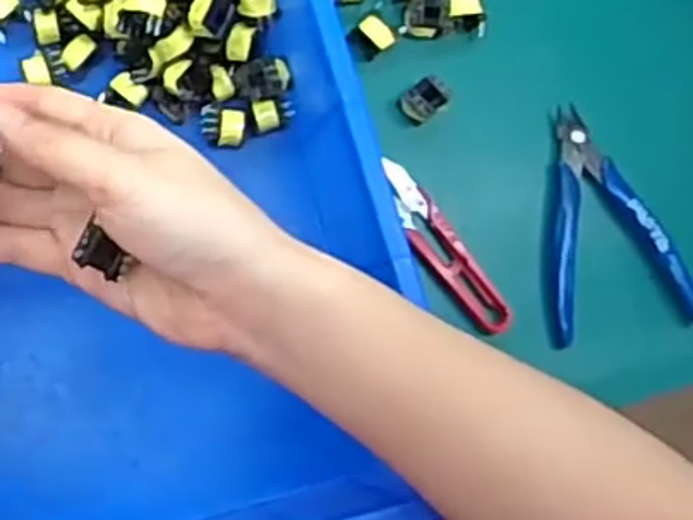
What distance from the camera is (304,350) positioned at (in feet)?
1.196

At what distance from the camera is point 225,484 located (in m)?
0.492

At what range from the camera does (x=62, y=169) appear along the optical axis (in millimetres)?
336

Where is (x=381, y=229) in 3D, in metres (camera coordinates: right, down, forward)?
(0.012, -0.014, 0.434)

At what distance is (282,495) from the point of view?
19.55 inches

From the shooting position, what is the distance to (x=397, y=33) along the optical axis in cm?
52.5

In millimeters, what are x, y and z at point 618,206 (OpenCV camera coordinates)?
(132, -28, 548)

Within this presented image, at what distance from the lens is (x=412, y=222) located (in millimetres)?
523

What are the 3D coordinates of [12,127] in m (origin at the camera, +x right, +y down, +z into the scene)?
(-0.120, -0.047, 0.340)

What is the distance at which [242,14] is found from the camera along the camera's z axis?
0.467m

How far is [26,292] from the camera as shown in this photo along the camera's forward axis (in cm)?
46.4

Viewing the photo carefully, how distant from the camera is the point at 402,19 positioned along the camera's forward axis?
527 millimetres
